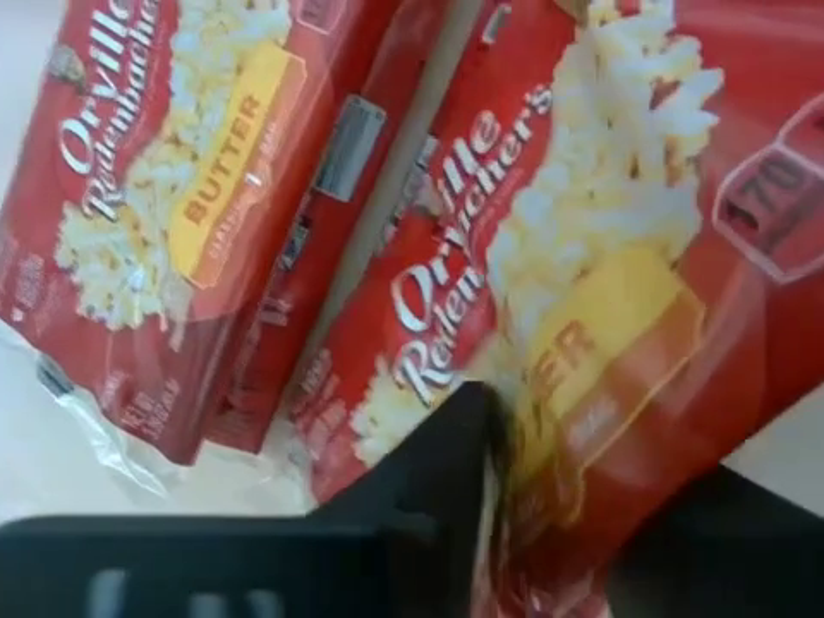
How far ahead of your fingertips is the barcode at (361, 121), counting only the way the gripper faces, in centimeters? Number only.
3.8
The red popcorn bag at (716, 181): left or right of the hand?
right
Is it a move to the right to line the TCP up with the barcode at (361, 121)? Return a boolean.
false
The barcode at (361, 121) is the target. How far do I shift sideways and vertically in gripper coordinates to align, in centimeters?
left 3.6, up 5.2
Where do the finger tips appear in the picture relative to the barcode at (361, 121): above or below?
below
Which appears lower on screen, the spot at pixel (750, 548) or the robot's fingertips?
the spot at pixel (750, 548)
